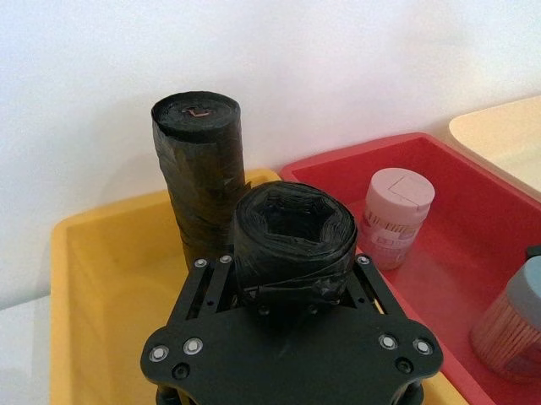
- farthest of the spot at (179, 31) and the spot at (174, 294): spot at (174, 294)
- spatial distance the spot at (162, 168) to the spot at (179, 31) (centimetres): 9.0
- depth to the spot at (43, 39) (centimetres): 18.3
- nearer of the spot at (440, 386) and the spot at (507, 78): spot at (440, 386)
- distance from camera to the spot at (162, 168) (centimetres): 19.0
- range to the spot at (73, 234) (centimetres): 25.1
